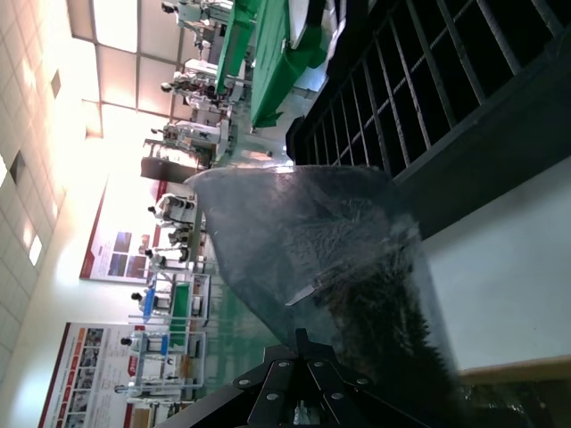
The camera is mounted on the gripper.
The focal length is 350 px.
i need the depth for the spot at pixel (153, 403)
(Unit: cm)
600.7cm
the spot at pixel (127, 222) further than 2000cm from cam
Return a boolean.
false
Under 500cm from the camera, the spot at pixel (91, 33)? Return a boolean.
false
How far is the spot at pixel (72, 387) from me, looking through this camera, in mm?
6578mm
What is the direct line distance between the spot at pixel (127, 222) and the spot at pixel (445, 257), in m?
8.526m
